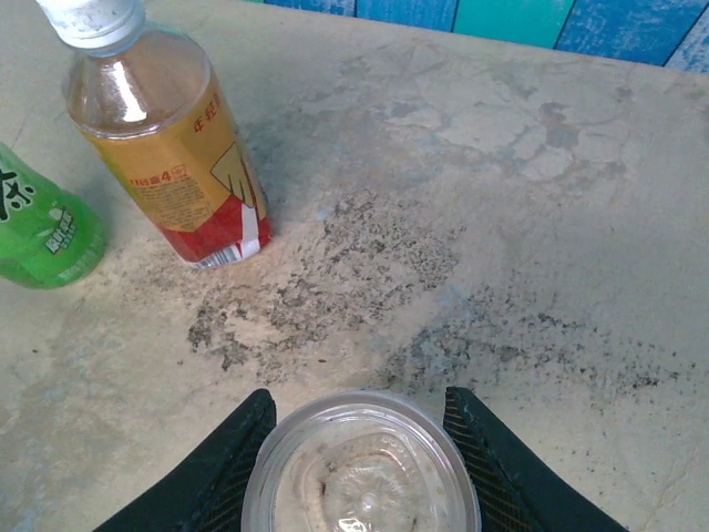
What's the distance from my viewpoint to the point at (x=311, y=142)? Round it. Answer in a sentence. Along the camera's viewing axis, the point at (x=311, y=142) is 35 cm out.
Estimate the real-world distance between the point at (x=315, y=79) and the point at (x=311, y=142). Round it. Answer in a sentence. The actual distance between the point at (x=315, y=79) and the point at (x=311, y=142) is close to 7 cm.
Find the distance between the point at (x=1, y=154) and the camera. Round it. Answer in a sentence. The point at (x=1, y=154) is at a depth of 22 cm.
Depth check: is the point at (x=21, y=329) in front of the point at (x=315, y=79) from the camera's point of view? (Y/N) Y.
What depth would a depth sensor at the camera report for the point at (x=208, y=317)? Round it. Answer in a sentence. The camera is separated from the point at (x=208, y=317) by 29 cm.
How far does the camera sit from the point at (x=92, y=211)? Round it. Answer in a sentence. The camera is separated from the point at (x=92, y=211) by 30 cm.
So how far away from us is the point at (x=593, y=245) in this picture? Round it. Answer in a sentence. The point at (x=593, y=245) has a depth from the camera of 30 cm.
